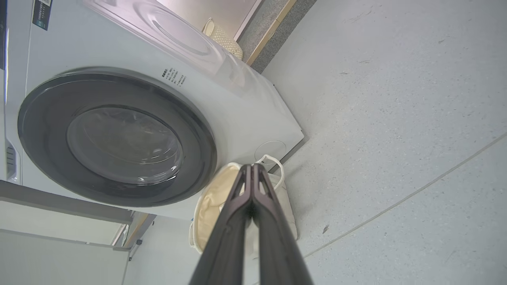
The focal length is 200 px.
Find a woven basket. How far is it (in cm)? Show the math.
Position in the image: (224, 38)
Endpoints: (205, 24), (241, 58)
Apparent size = √((241 - 205)² + (58 - 24)²) = 50 px
True size ≈ 25.1 cm
Distance from the camera = focal length × true size / apparent size = 200 × 25.1 / 50 = 100.4 cm
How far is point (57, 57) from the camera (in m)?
0.366
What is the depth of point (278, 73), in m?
1.002
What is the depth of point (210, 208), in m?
0.715
